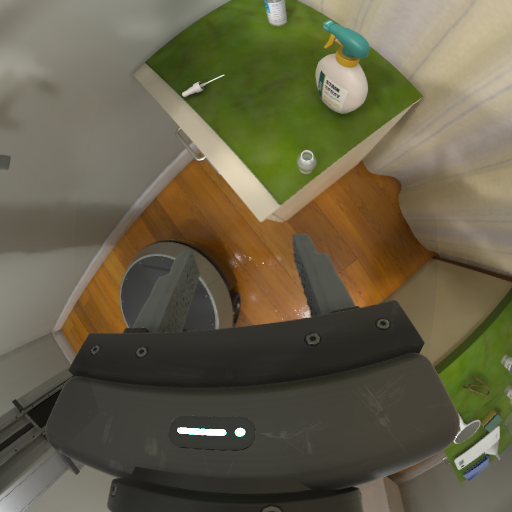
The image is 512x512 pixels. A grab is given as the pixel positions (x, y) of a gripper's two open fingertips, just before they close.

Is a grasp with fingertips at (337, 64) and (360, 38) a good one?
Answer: Yes

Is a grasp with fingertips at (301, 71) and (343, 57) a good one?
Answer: No

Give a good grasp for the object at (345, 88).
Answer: [[318, 31], [366, 67]]

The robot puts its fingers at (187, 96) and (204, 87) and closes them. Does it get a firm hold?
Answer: No

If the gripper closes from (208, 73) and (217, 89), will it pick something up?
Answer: No

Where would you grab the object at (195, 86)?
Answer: [[198, 100], [201, 76]]

